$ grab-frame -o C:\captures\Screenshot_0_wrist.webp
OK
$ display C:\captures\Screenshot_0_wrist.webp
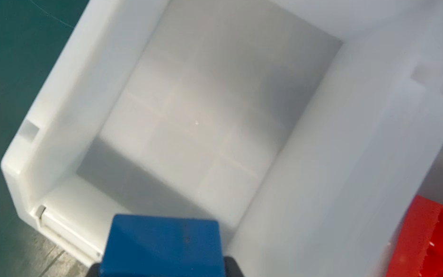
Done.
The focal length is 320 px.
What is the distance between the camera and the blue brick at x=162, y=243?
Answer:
8 centimetres
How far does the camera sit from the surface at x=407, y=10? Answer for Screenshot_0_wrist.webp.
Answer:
15 centimetres
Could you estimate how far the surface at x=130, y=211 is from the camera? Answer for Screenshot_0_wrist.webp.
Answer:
19 centimetres
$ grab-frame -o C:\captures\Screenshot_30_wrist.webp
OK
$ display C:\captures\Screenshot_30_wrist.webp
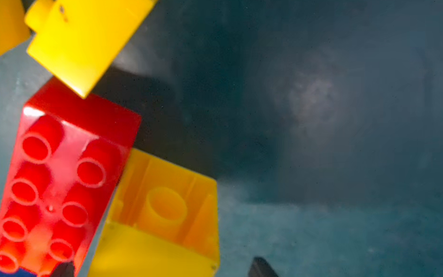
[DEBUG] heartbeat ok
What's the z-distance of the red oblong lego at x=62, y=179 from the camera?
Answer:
9 centimetres
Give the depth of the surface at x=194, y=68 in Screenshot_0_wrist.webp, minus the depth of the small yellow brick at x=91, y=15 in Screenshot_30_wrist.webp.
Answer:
12 centimetres
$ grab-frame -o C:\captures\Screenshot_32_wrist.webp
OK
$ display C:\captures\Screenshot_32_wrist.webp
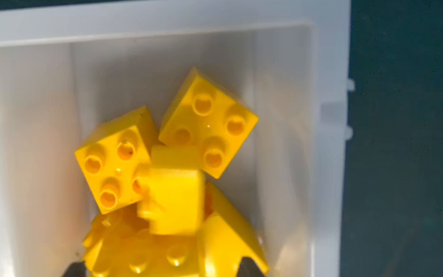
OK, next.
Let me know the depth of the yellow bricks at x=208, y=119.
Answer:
14 centimetres
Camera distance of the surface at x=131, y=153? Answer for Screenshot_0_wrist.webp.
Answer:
19 centimetres
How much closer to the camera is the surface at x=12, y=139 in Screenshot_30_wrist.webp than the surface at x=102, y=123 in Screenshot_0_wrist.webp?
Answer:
8 centimetres
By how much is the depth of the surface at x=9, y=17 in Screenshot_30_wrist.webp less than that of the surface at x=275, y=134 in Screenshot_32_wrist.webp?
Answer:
7 centimetres
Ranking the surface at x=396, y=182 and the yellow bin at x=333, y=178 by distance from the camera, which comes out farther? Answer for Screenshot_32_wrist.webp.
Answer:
The surface at x=396, y=182
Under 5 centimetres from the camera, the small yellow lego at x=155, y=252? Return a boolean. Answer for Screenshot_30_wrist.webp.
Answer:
False
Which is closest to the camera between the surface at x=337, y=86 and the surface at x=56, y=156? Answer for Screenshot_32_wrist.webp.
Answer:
The surface at x=337, y=86
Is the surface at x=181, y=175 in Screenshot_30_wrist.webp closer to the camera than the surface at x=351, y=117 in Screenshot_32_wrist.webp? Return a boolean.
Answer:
True
